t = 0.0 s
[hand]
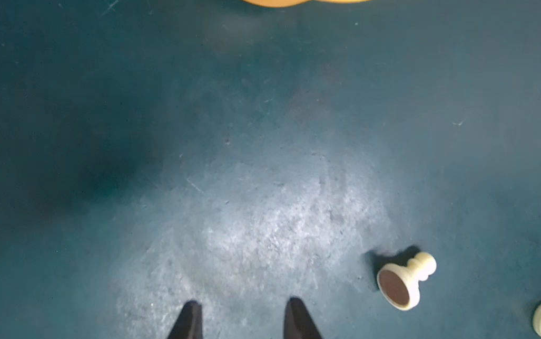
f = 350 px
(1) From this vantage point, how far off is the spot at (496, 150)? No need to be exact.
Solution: 9 inches.
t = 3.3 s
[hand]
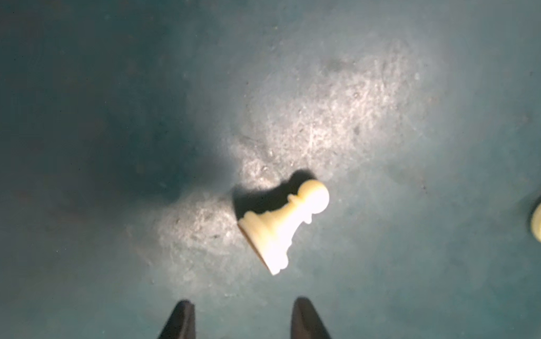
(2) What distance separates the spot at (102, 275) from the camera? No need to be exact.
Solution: 5 inches.
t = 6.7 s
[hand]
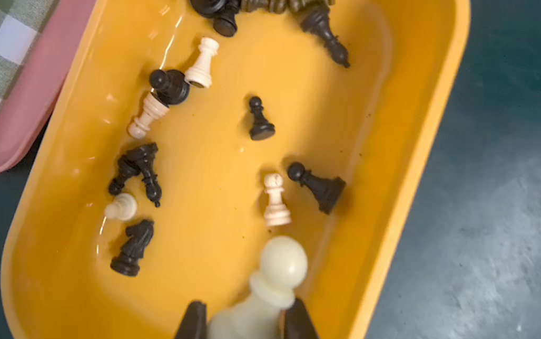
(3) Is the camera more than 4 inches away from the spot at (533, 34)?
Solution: Yes.
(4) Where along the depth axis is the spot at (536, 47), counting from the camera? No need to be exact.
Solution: 8 inches.
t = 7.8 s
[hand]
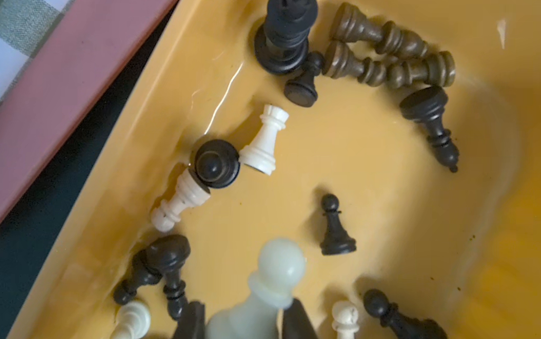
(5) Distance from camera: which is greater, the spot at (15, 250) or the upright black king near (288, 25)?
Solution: The spot at (15, 250).
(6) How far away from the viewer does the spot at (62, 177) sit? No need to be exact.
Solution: 6 inches.
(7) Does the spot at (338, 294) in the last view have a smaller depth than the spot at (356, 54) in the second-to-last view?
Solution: Yes.
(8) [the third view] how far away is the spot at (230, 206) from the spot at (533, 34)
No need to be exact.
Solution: 8 inches.
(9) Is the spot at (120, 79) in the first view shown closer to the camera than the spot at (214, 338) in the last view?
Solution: No.
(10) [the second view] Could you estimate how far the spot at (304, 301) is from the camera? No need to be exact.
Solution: 4 inches.
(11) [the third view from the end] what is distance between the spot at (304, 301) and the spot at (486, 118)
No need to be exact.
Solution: 4 inches.
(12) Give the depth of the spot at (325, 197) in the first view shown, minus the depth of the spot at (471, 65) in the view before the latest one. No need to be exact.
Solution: -1 inch.
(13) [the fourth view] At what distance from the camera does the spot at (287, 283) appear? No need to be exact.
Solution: 3 inches.
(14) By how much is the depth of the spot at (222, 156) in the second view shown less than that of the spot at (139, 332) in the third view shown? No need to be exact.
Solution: 3 inches.
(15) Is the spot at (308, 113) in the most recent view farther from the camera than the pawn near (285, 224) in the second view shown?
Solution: Yes.
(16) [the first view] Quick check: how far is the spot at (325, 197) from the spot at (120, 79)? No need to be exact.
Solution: 4 inches.
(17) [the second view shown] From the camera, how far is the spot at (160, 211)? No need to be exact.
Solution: 5 inches.
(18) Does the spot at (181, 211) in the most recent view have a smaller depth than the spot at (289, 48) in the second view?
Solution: No.
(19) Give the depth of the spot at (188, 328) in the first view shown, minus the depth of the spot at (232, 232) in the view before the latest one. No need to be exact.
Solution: -5 inches.
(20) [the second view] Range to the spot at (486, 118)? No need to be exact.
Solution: 6 inches.
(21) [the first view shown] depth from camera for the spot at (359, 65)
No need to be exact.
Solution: 7 inches.
